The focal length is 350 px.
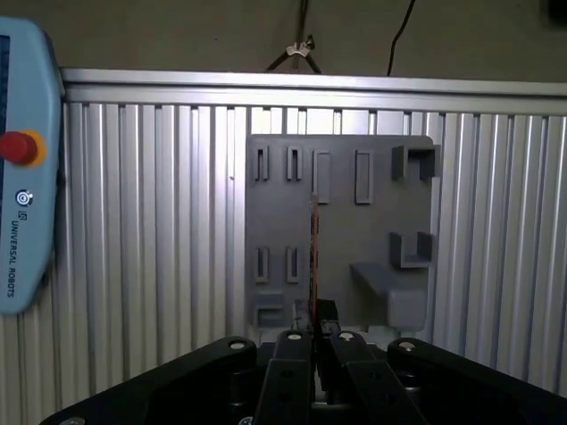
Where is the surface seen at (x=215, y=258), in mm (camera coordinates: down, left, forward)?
(52, 77, 400)

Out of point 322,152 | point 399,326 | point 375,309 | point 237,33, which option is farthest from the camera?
point 237,33

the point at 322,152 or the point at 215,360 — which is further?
the point at 322,152

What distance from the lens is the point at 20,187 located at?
348 millimetres

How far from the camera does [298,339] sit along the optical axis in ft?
0.387

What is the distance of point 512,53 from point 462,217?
1.047m

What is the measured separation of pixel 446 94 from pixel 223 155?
26.0 centimetres

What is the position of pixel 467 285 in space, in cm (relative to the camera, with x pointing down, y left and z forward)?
(8.5, -21.5, 40.9)

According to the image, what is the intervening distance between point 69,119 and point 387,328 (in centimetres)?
42.8

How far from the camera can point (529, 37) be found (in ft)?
3.723

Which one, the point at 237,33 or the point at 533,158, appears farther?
the point at 237,33

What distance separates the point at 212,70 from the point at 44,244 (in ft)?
2.935

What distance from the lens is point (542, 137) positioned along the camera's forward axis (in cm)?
40.0

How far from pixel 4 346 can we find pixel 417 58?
48.36 inches

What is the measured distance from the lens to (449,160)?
1.308ft

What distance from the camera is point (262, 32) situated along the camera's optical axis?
1.109 m

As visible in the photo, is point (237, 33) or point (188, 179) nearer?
point (188, 179)

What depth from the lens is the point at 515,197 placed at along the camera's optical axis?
403mm

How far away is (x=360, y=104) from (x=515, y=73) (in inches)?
41.65

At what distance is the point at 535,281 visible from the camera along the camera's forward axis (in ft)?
1.342

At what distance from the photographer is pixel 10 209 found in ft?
1.148

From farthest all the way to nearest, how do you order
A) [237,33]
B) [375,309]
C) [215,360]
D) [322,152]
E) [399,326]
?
[237,33], [375,309], [322,152], [399,326], [215,360]

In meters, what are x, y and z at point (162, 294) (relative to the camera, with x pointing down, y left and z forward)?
(0.094, 0.138, 0.402)
